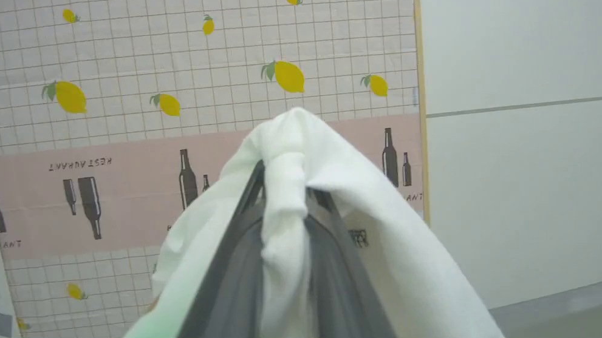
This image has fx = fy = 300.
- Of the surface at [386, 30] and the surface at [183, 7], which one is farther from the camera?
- The surface at [386, 30]
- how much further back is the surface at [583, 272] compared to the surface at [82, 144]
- Approximately 60.9 centimetres
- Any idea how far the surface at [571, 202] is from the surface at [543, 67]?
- Approximately 56.8 centimetres
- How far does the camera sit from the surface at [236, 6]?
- Approximately 74.2 centimetres
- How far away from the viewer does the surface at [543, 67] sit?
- Approximately 113.5 centimetres
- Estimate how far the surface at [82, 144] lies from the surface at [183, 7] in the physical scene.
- Approximately 45.4 centimetres
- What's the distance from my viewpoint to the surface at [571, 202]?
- Approximately 126.4 centimetres
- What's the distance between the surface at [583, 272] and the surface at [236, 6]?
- Approximately 173.9 centimetres
